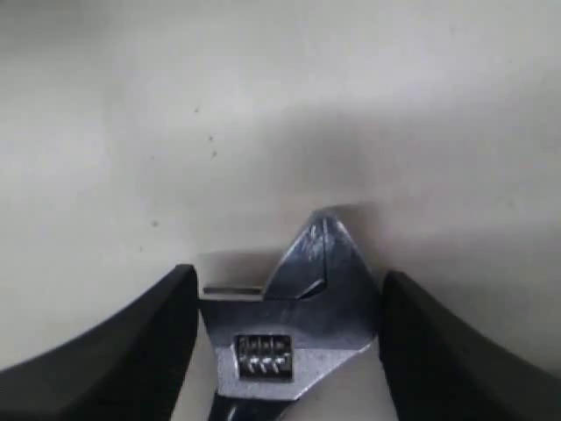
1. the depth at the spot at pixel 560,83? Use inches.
It's roughly 4.5in from the lens.
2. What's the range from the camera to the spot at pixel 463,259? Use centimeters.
The depth is 12.3cm.
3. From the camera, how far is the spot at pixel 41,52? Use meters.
Approximately 0.138m.
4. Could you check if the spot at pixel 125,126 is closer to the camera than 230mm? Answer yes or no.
Yes.
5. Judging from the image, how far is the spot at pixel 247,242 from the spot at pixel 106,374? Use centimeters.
approx 6.8cm
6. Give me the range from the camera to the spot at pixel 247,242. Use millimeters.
Approximately 134mm.
